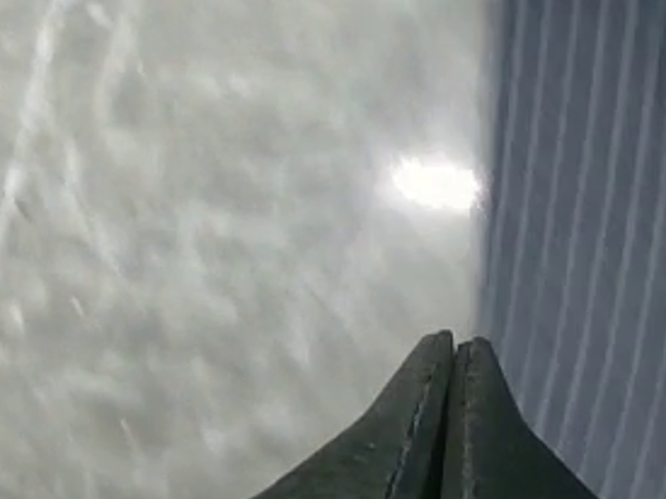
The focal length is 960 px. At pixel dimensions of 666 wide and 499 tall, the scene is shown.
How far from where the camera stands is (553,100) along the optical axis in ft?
0.711

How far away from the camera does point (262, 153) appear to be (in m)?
0.275

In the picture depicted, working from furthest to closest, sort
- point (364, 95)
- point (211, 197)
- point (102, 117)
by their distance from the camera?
point (102, 117)
point (211, 197)
point (364, 95)

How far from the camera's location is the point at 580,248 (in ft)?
0.723

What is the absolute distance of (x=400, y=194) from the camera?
0.249m

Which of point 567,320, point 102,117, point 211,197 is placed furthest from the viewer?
point 102,117

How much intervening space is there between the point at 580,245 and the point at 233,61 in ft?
0.373

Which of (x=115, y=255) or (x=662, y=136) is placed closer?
(x=662, y=136)

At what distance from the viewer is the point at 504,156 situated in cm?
22.8

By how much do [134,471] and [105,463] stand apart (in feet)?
0.049

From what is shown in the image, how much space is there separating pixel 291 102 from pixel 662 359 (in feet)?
0.396

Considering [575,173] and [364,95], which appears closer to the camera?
[575,173]

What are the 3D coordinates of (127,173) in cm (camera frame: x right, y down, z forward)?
(-6.3, -2.4, 31.1)

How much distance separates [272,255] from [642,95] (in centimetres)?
12.1

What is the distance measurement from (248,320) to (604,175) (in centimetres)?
12.4

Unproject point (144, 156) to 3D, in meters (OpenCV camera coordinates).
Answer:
(-0.057, -0.029, 0.305)

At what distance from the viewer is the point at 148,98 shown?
298 mm

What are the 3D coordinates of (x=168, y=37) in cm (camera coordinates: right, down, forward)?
(-4.7, -6.2, 28.8)

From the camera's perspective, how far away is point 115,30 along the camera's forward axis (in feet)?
0.986

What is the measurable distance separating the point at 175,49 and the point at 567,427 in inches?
6.14

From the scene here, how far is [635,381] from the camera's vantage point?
217mm

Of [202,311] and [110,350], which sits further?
[110,350]

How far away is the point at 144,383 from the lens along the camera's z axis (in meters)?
0.328
